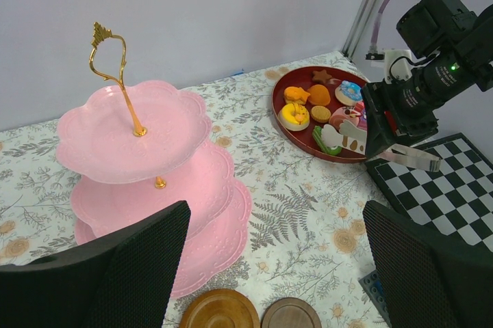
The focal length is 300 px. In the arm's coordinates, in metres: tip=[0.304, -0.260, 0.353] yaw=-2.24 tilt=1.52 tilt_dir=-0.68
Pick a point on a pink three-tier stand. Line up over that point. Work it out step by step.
Pink three-tier stand: at (148, 162)
Going straight down, the gripper lands at: (234, 322)
Offset right in the picture ≈ -0.110 m
Offset up in the picture ≈ 0.109 m
Picture right, in the arm's axes = (cos(yaw), sin(yaw)) = (cos(-2.24), sin(-2.24)) = (-0.620, -0.784)
Picture up, in the arm's axes = (-sin(yaw), cos(yaw)) = (0.784, -0.620)
Move = offset right × picture right + offset up × picture up = -0.110 × (-0.620, -0.784) + 0.109 × (0.784, -0.620) = (0.154, 0.019) m
Target = tip + move = (0.304, -0.260) + (0.154, 0.019) = (0.458, -0.241) m
Length of the move = √(0.154² + 0.019²) = 0.155 m
Lined up before moving (within 0.02 m)? 0.155 ≥ 0.02, so no
